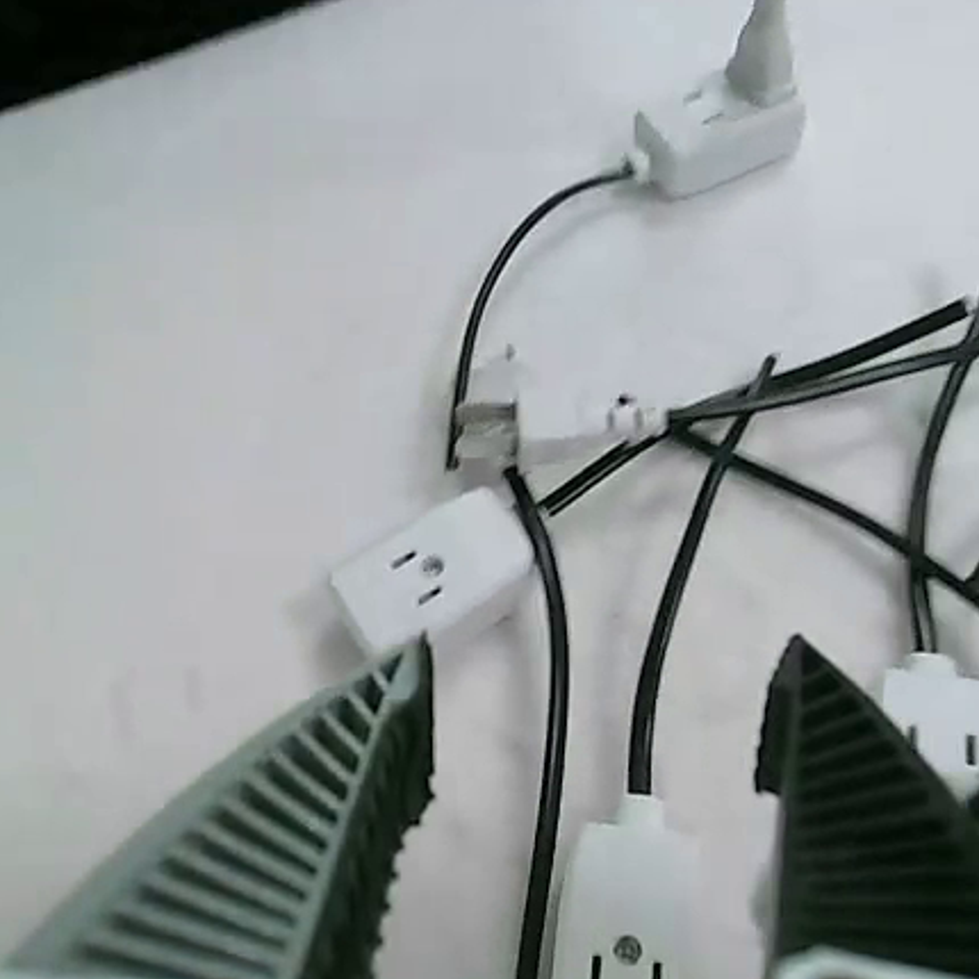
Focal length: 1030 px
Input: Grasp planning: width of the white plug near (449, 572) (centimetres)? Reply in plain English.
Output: A grasp on the white plug near (449, 572) requires a jaw opening of about 3.1 centimetres.
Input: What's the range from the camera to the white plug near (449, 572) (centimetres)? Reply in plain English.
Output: The white plug near (449, 572) sits 24.9 centimetres from the camera.
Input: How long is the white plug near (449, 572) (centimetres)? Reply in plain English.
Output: Taking its longest dimension, the white plug near (449, 572) measures about 4.7 centimetres.
